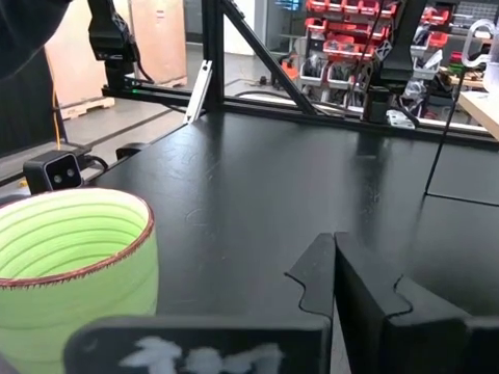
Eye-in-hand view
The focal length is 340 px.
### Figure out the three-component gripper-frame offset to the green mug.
0.159 meters left, 0.058 meters down, 0.086 meters forward

